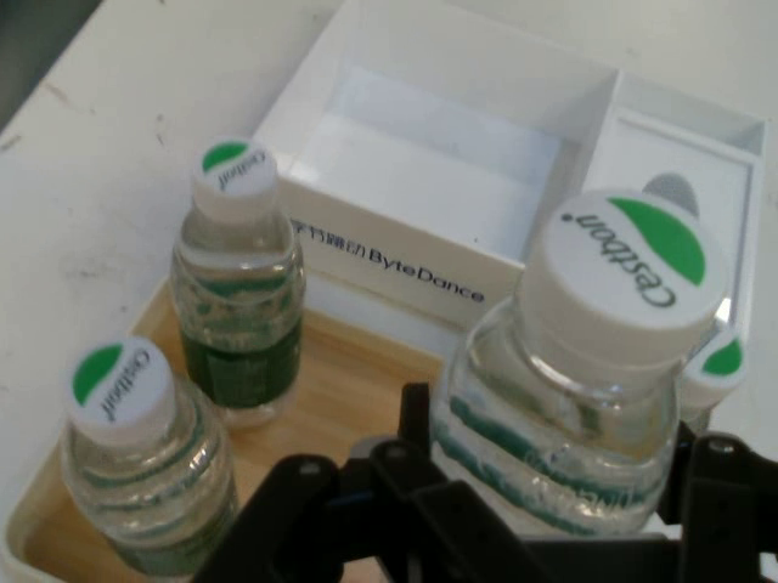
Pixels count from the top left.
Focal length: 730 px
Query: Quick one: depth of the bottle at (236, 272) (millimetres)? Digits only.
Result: 295
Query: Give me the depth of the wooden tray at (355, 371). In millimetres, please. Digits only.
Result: 435
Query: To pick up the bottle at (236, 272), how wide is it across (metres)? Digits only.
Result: 0.056
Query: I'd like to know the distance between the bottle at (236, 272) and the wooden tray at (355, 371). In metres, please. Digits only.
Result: 0.156
